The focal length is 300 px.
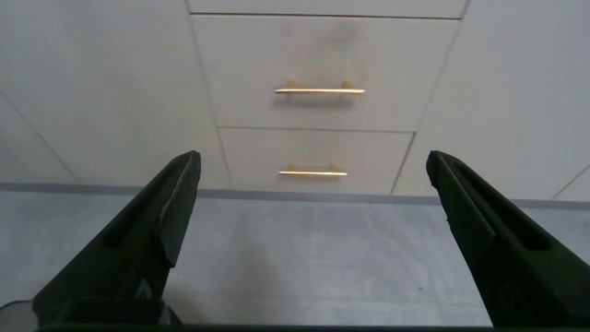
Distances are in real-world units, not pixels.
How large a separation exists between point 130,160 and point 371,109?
58.0cm

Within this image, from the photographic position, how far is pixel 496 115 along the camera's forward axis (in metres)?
0.591

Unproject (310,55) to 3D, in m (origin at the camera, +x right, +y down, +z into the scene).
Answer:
(0.030, -0.183, 0.503)

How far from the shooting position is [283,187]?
80.0 cm

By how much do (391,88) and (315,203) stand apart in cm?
39.6

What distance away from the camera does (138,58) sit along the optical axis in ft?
1.689

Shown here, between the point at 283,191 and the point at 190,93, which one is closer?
the point at 190,93

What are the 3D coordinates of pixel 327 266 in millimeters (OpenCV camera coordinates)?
(84, 241, 719)

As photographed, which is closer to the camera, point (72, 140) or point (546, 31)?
point (546, 31)

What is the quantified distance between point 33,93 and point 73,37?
190 millimetres

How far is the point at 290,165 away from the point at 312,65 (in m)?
0.271

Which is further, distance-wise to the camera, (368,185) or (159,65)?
(368,185)

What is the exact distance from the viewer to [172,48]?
1.631 ft

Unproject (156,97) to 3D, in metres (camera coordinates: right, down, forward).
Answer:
(-0.261, -0.130, 0.579)

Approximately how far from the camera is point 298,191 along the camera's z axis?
2.672 feet

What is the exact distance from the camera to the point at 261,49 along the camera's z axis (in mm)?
497

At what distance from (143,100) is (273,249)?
0.441 m

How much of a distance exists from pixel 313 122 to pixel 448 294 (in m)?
0.500

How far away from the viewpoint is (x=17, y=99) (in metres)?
0.602

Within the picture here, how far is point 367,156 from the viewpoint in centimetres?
69.1

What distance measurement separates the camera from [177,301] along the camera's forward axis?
0.662 meters
